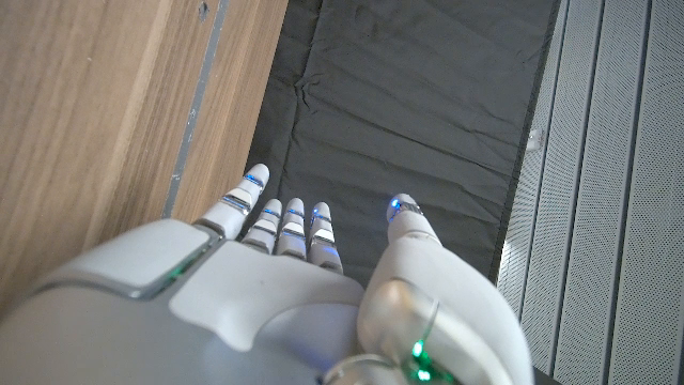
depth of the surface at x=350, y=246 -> 66.1 centimeters
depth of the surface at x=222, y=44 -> 26.6 centimeters
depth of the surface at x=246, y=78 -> 36.8 centimeters
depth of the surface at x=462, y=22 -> 76.5 centimeters
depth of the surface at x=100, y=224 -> 15.7 centimeters
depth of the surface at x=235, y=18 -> 28.3 centimeters
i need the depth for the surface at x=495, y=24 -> 78.7 centimeters
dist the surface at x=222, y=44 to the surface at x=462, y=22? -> 81.5 centimeters
